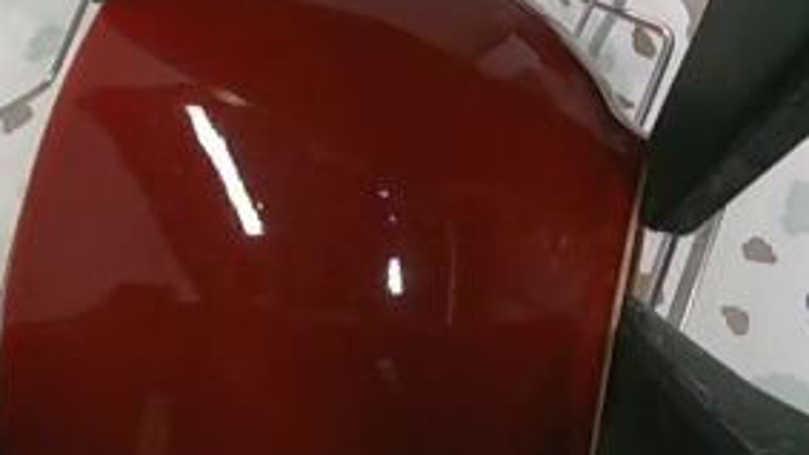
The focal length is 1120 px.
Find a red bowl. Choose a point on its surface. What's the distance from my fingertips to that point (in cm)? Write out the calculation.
Where the fingertips would meet: pixel (316, 322), depth: about 14.8 cm
Red bowl: pixel (324, 244), depth: about 11.9 cm
Ahead = object depth - fingertip depth = 11.9 - 14.8 = -2.9 cm
Right of the fingertips: about 0.2 cm
Down from the fingertips: about -1.3 cm
Total distance = sqrt(ahead^2 + right^2 + down^2) = sqrt((-2.9)^2 + 0.2^2 + (-1.3)^2) = 3.2 cm
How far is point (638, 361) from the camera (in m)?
0.121
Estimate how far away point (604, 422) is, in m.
0.136
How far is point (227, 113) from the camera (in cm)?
12.1
